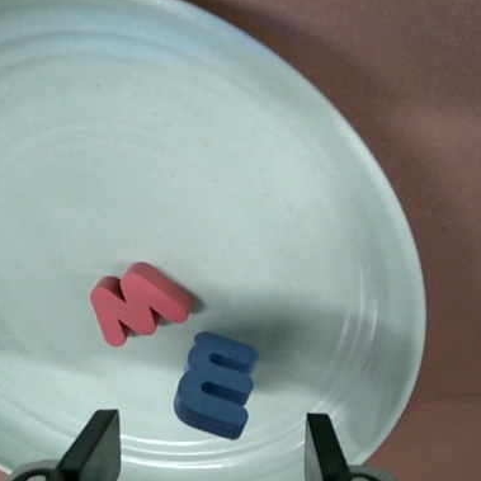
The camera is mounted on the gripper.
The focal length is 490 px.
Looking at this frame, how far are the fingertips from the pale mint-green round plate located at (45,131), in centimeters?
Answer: ~11.6 centimeters
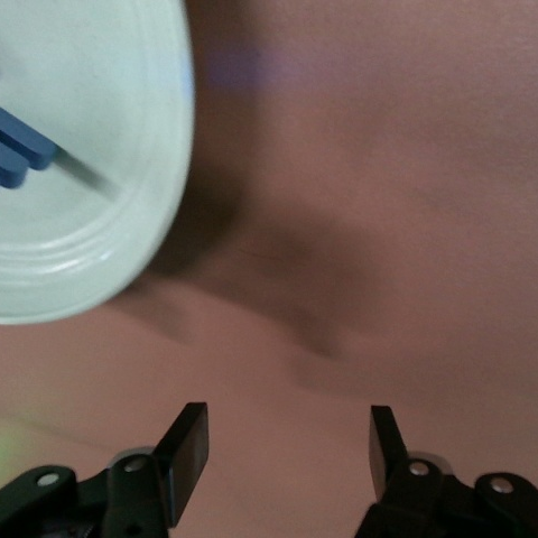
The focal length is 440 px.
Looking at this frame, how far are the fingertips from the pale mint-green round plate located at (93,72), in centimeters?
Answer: ~13.9 centimeters
